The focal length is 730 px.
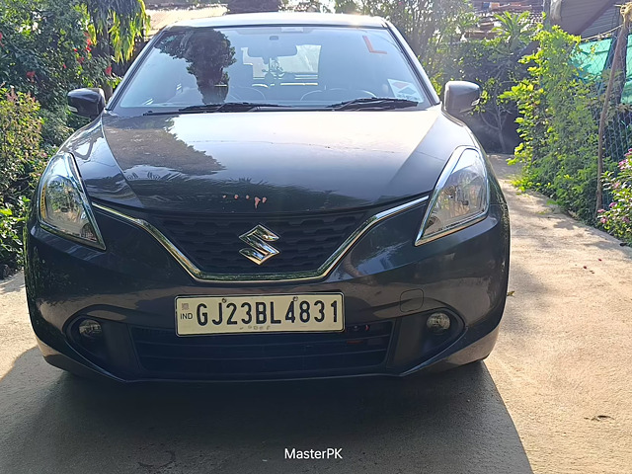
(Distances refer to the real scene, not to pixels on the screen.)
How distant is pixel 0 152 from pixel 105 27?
408cm

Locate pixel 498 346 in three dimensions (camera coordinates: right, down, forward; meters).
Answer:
(0.81, 0.49, 3.27)

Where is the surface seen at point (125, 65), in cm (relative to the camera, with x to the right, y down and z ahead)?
(-312, -281, 1200)

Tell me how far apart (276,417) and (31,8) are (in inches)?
255

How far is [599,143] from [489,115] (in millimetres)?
4764

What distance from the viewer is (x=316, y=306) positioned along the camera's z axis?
219cm

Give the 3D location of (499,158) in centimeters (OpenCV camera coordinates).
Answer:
(243, -104, 970)

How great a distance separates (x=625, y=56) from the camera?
5852 millimetres

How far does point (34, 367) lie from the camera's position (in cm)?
309

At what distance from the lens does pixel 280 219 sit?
2244 millimetres

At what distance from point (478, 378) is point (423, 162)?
96 centimetres

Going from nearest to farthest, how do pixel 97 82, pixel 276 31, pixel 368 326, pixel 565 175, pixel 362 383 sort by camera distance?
pixel 368 326 → pixel 362 383 → pixel 276 31 → pixel 565 175 → pixel 97 82

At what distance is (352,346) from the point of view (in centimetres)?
230

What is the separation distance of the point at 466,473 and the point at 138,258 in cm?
119

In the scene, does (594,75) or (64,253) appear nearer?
(64,253)

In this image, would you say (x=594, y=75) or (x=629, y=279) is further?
(x=594, y=75)

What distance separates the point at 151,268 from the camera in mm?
2205

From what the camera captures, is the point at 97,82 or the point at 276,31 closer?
the point at 276,31

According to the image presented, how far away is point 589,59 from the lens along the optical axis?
21.8 feet

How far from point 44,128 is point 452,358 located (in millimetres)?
5419

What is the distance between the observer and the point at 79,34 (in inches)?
307

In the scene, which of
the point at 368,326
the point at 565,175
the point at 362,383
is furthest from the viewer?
the point at 565,175

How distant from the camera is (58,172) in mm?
2547
